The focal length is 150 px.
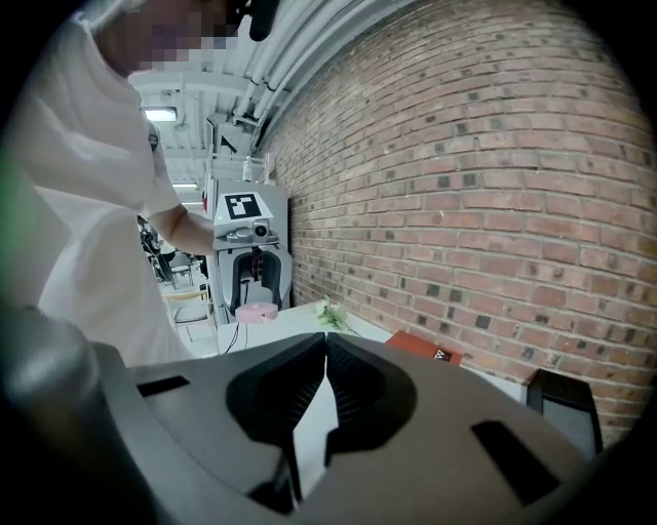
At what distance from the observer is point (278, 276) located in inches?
8.30

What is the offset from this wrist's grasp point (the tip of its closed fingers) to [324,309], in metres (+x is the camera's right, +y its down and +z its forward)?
(-0.016, 0.165, 0.557)

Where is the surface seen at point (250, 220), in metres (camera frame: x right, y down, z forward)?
(-0.123, -0.061, 0.223)

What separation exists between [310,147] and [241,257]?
1.064 m

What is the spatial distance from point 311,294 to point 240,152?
2.566 meters

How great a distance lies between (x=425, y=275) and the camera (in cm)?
47.9

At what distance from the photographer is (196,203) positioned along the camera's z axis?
3.531 m

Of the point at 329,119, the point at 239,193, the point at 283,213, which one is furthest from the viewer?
the point at 283,213

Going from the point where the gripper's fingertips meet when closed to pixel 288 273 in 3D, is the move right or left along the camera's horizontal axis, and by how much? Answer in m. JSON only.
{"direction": "left", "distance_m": 0.053}

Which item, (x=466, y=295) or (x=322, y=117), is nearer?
(x=466, y=295)

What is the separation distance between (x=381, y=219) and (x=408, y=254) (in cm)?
17.6

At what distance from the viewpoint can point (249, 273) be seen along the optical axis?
257 mm

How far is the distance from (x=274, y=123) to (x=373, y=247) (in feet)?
6.700

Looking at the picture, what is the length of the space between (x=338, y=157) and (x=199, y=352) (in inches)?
83.65

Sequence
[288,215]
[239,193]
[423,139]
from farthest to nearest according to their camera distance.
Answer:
[288,215] > [423,139] > [239,193]

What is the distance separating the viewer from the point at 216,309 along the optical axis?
0.906 m

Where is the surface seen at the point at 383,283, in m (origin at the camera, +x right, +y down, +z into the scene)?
(0.221, 0.099, 0.620)

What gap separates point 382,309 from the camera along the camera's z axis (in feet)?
2.069

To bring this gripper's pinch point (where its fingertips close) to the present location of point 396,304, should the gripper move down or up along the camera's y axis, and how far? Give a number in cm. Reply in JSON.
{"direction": "down", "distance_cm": 12.3}

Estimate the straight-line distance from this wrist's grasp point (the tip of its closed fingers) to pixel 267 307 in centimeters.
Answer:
9.8

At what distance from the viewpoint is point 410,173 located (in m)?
0.476

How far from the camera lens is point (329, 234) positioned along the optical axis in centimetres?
86.9

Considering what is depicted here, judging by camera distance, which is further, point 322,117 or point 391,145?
point 322,117

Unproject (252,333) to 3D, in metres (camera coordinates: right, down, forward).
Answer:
(-0.329, 0.313, 0.578)

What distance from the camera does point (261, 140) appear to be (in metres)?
1.901

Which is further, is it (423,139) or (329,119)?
(329,119)

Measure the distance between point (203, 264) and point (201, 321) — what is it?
0.538 m
